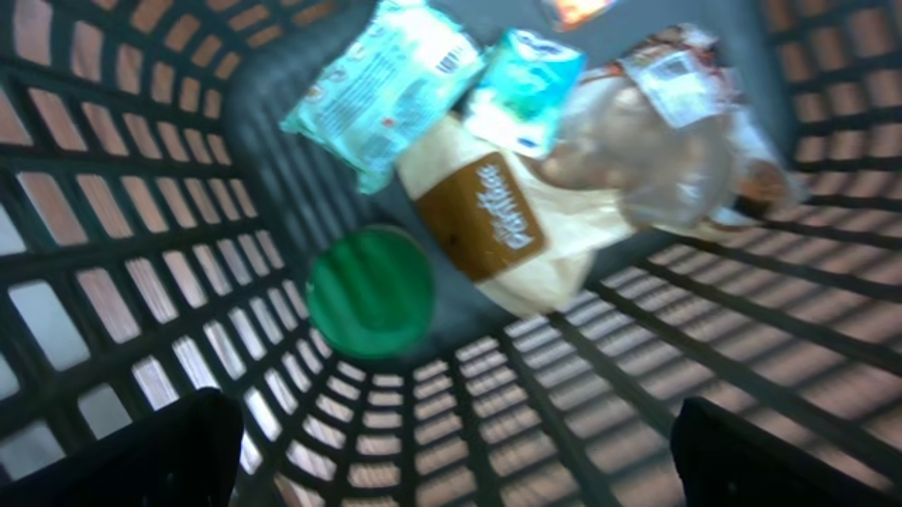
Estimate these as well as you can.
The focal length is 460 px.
Operator: Distance between end-effector fingertips and the teal packet at 386,90? A rough figure will do.
Robot: 232mm
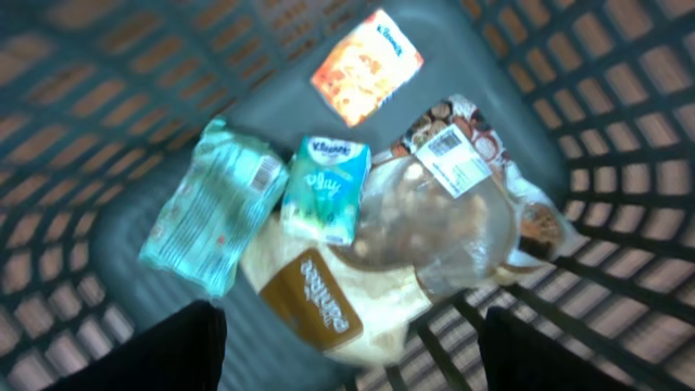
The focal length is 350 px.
Operator: Distance between end-effector fingertips and the teal packet at 213,215? A rough figure will do.
Robot: 198mm
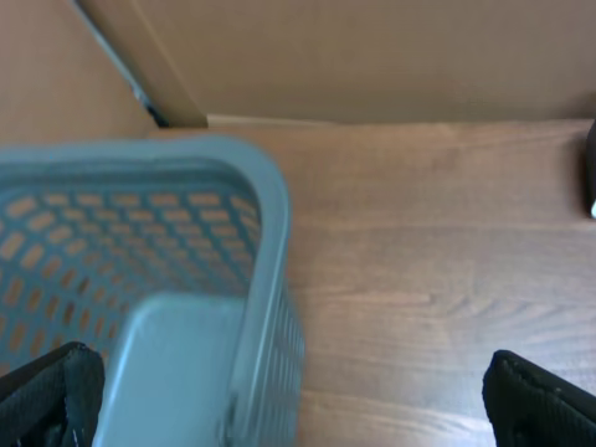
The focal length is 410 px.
Operator: Distance between end-effector fingertips and the grey basket at 60,230? A rough figure will do.
Robot: 355mm
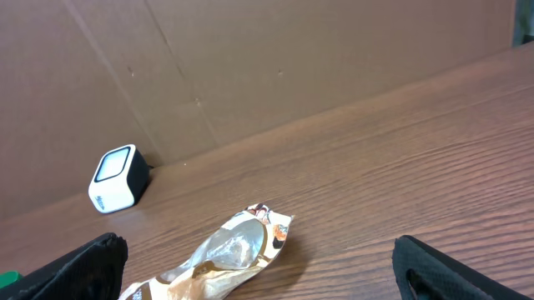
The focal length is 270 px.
Operator: Distance between end-effector fingertips and the packet? A rough figure will do.
Robot: 190mm
